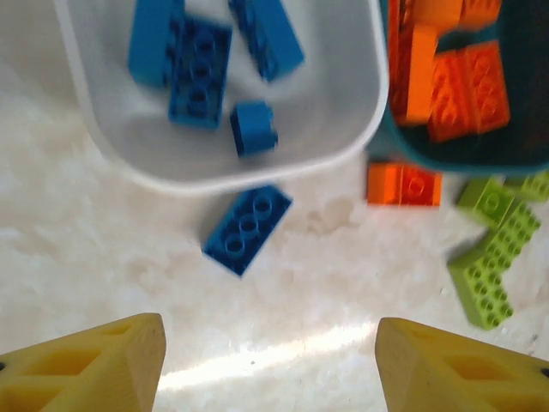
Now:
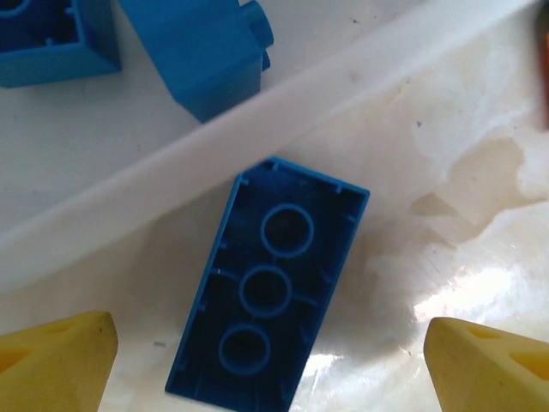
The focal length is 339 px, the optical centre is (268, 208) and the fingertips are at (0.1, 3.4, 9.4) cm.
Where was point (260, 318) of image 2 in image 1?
[243, 238]
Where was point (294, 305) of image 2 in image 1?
[255, 237]
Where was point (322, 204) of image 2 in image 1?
[276, 201]
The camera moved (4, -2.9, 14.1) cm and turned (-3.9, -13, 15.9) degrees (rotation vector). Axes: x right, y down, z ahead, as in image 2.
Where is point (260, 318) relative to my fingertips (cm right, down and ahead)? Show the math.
In image 1: (243, 238)
Lens distortion: small
Without the rotation = (243, 238) rotated by (3.9, 13, -15.9) degrees = (325, 210)
Parallax in y = 210 − 318 = -108 px
Pixels from centre = 210 − 208 = 2 px
Depth = (focal length × move down − pixels from centre × move ahead) ÷ parallax = (339 × (-2.9) − 2 × 14.1) ÷ (-108) = (-983.1 − 28.2) ÷ (-108) = -1011.3 ÷ (-108) = 9.4 cm
Right of the camera = (x − centre x) × depth ÷ focal length = (260 − 268) × 9.4 ÷ 339 = -0.2 cm
Down from the camera = (y − centre y) × depth ÷ focal length = (318 − 208) × 9.4 ÷ 339 = 3.1 cm
Offset = (right, down, depth) − fingertips = (-0.2, 3.1, 9.4) − (0.1, 3.4, 9.4) = (-0.3, -0.3, 0.0) cm
Between the fingers? yes
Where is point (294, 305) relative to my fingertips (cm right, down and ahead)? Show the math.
In image 1: (255, 237)
Lens distortion: small
Without the rotation = (255, 237) rotated by (3.9, 13, -15.9) degrees = (337, 206)
Parallax in y = 206 − 305 = -99 px
Pixels from centre = 206 − 208 = -2 px
Depth = (focal length × move down − pixels from centre × move ahead) ÷ parallax = (339 × (-2.9) − (-2) × 14.1) ÷ (-99) = (-983.1 − (-28.2)) ÷ (-99) = -954.9 ÷ (-99) = 9.6 cm
Right of the camera = (x − centre x) × depth ÷ focal length = (294 − 268) × 9.6 ÷ 339 = 0.7 cm
Down from the camera = (y − centre y) × depth ÷ focal length = (305 − 208) × 9.6 ÷ 339 = 2.7 cm
Offset = (right, down, depth) − fingertips = (0.7, 2.7, 9.6) − (0.1, 3.4, 9.4) = (0.6, -0.7, 0.2) cm
Between the fingers? maybe
